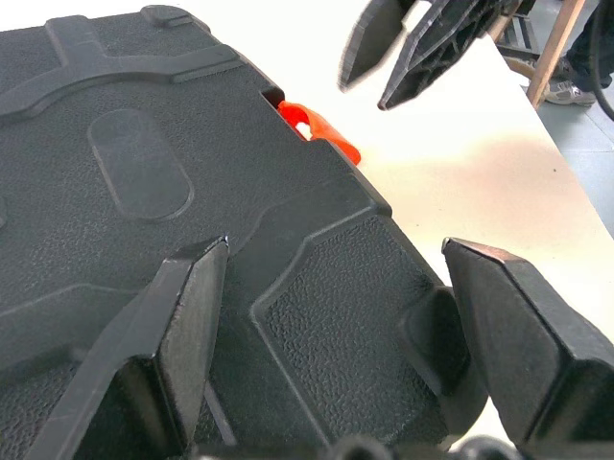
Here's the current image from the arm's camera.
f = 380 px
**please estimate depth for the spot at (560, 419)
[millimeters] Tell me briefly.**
The camera is separated from the spot at (560, 419) by 62 mm.

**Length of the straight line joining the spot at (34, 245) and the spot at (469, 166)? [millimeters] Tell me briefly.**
The distance of the spot at (34, 245) from the spot at (469, 166) is about 209 mm.

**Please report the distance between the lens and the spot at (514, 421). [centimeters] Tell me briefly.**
Relative to the camera, the spot at (514, 421) sits at a depth of 7.0 cm.

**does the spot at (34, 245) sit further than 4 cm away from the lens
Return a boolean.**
true

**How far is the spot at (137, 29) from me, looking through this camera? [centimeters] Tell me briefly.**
Along the camera's viewing axis, the spot at (137, 29) is 16.9 cm out.

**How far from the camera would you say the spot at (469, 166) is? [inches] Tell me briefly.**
The spot at (469, 166) lies at roughly 8.6 in from the camera.

